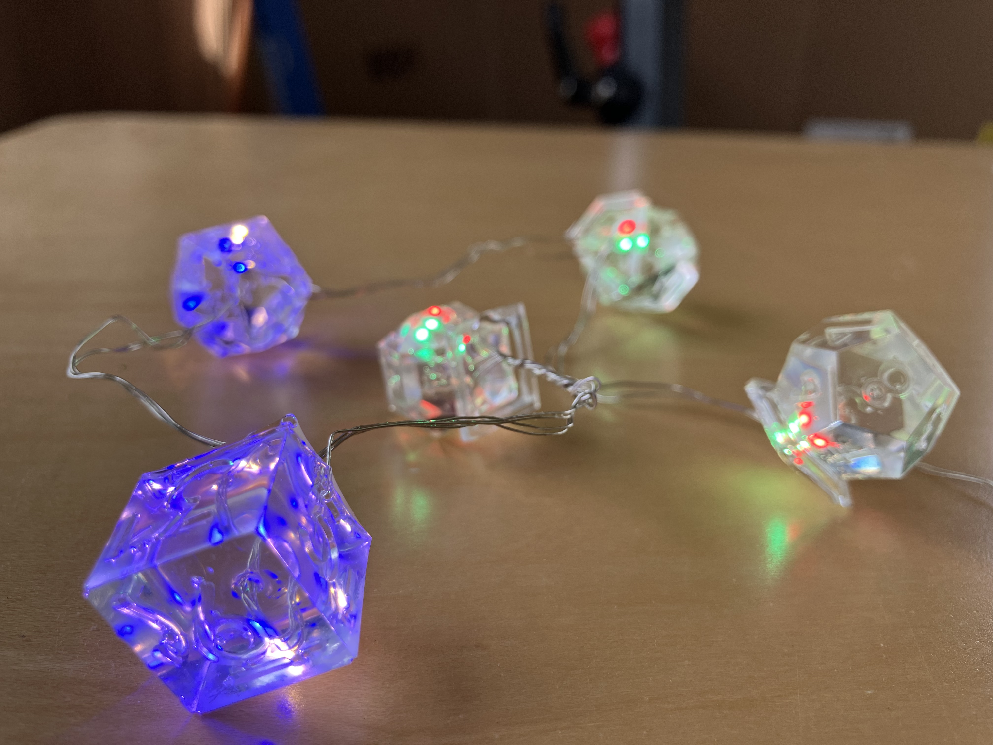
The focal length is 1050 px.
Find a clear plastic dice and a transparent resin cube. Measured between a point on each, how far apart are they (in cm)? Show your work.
Clear plastic dice: at (856, 400), depth ≈ 15.0 cm
Transparent resin cube: at (236, 570), depth ≈ 11.7 cm
Difference across the image ≈ 8.3 cm
Depth difference = 15.0 - 11.7 = 3.3 cm
Distance = sqrt(difference across the image^2 + depth difference^2) = sqrt(8.3^2 + 3.3^2) = 8.9 cm
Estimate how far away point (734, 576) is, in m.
0.14
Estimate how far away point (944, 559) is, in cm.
14.3
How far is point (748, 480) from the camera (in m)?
0.15
